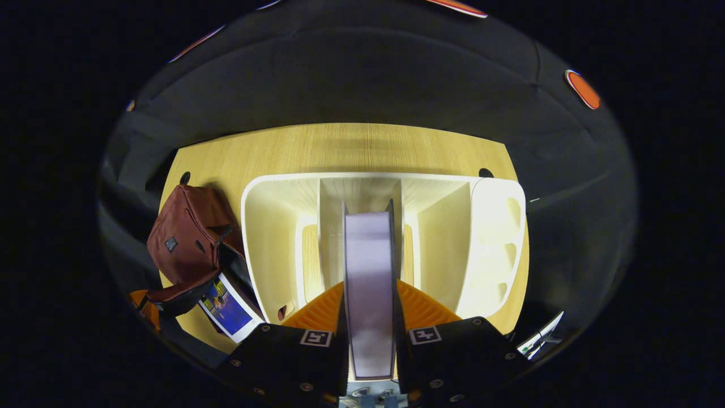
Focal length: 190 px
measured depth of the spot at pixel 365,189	8 inches
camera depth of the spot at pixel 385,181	7 inches
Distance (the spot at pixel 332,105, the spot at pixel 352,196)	9 inches
